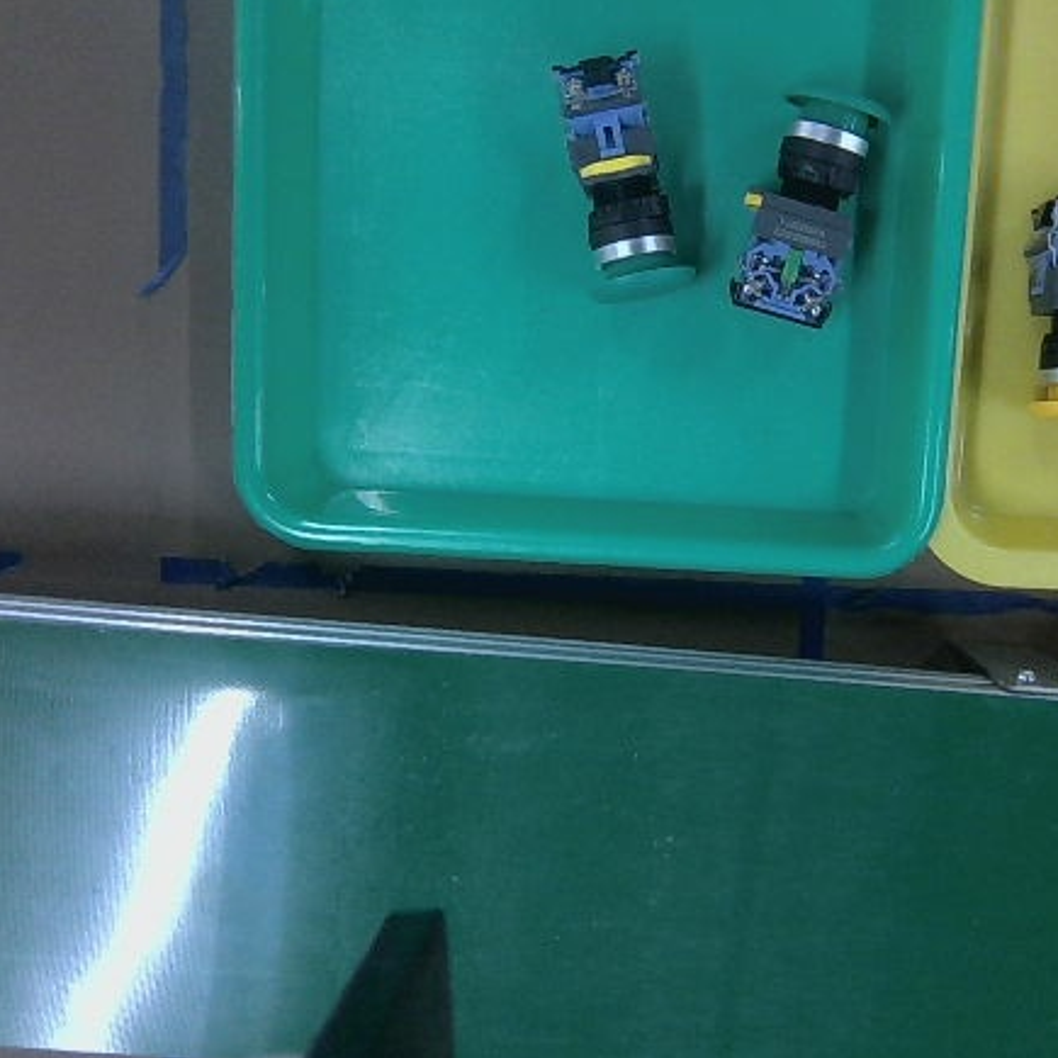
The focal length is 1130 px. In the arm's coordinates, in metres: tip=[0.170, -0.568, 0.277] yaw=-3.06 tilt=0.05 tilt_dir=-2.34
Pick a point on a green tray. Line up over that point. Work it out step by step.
Green tray: at (443, 400)
Going straight down, the gripper lands at: (705, 618)
Gap right in the image ≈ -0.095 m
Gap up in the image ≈ 0.086 m
Image right, in the arm's axes = (cos(yaw), sin(yaw)) = (cos(-3.06), sin(-3.06)) = (-0.997, -0.082)
Image up, in the arm's axes = (-sin(yaw), cos(yaw)) = (0.082, -0.997)
Move = gap right · image right + gap up · image up = -0.095 · (-0.997, -0.082) + 0.086 · (0.082, -0.997) = (0.102, -0.078) m
Target = tip + move = (0.170, -0.568) + (0.102, -0.078) = (0.272, -0.646) m
Distance to move = √(0.102² + (-0.078)²) = 0.128 m
Lined up before the move (within 0.02 m)? 0.128 ≥ 0.02, so no
